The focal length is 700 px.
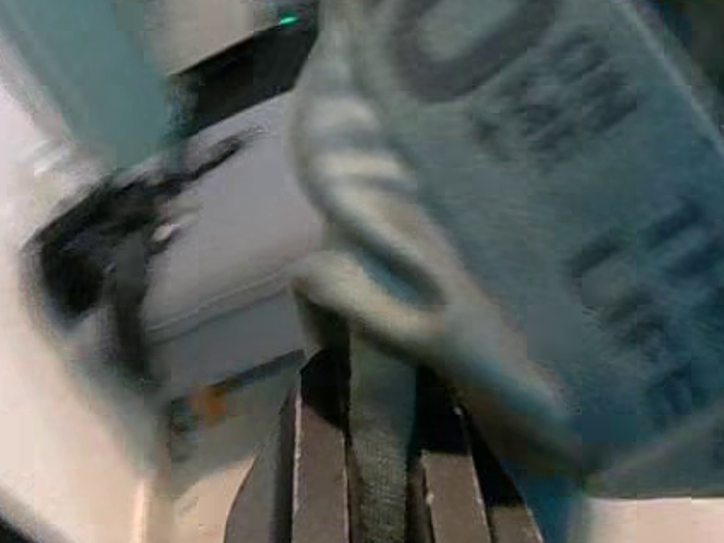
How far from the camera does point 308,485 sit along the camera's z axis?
7.4cm

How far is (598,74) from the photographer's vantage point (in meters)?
0.089

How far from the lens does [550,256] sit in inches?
3.57

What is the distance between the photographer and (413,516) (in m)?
0.075

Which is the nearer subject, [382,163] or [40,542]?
[382,163]

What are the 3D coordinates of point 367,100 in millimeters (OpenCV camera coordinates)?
(1, -24, 97)

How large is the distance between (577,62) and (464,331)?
3.6cm

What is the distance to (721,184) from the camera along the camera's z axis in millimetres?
86

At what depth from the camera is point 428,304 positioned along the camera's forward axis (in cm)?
9.0

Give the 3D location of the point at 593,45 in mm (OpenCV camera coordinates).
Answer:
(29, -28, 89)

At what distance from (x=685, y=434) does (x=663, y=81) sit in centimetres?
4.5

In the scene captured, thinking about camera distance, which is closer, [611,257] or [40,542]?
[611,257]

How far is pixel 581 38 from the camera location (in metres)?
0.089

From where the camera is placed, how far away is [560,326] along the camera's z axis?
0.091 metres

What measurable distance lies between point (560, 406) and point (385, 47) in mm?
53

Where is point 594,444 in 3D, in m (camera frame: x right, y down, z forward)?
(0.030, 0.022, 0.093)

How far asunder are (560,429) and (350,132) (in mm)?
48

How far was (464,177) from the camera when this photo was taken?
0.091m

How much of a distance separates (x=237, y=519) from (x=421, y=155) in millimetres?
51

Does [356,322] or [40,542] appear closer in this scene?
[356,322]

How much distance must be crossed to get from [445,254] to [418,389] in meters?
0.018
